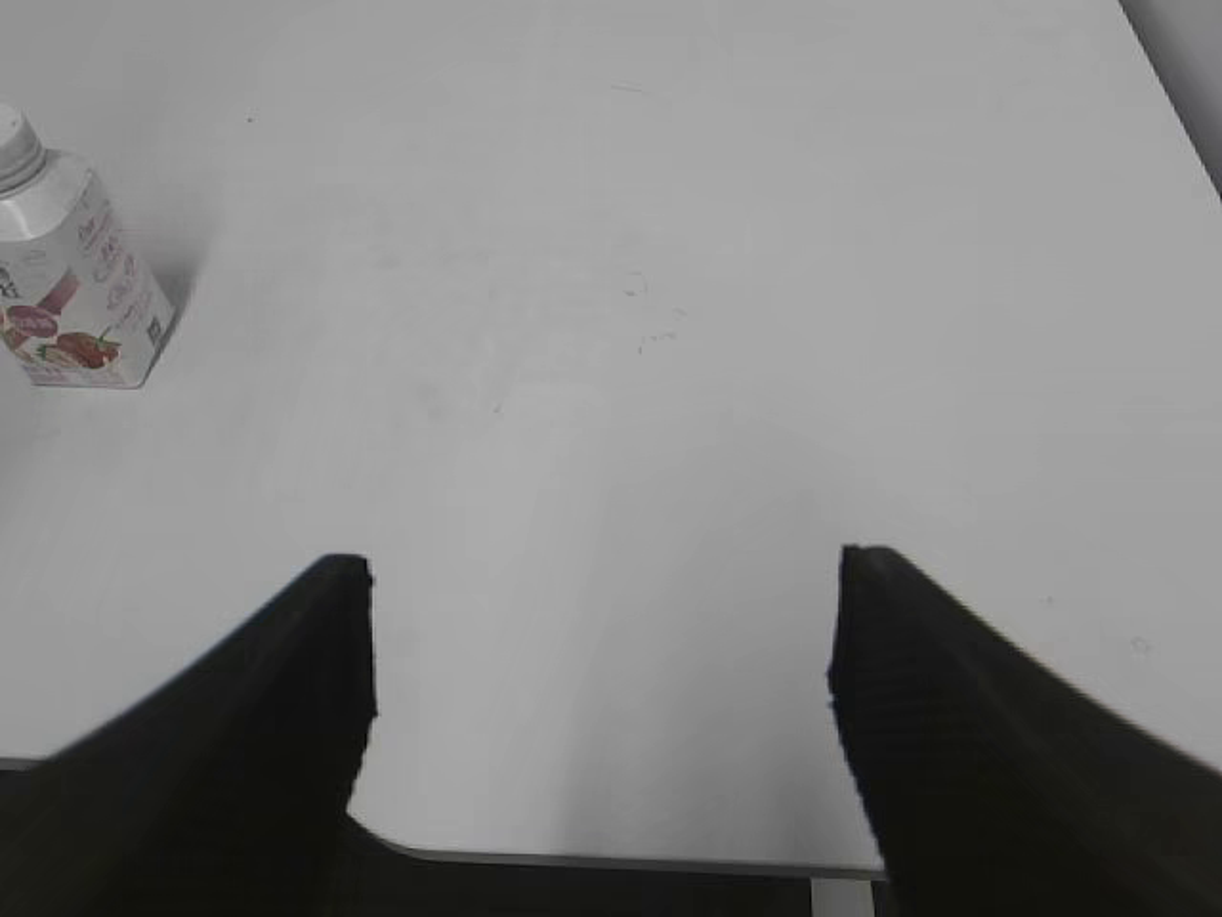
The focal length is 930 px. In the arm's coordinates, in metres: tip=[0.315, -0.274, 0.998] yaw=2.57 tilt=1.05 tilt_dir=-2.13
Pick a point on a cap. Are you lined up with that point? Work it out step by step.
Cap: pixel (18, 148)
Spot straight below the gripper: below the image
Gap right in the image: about -0.224 m
Gap up in the image: about 0.253 m
Image right, in the arm's axes = (cos(yaw), sin(yaw)) = (cos(2.57), sin(2.57)) = (-0.841, 0.541)
Image up, in the arm's axes = (-sin(yaw), cos(yaw)) = (-0.541, -0.841)
Move = gap right * image right + gap up * image up = -0.224 * (-0.841, 0.541) + 0.253 * (-0.541, -0.841) = (0.052, -0.334) m
Target = tip + move = (0.315, -0.274) + (0.052, -0.334) = (0.367, -0.608) m
Distance to move = sqrt(0.052^2 + (-0.334)^2) = 0.338 m
Lined up (within 0.02 m)? 0.338 >= 0.02, so no
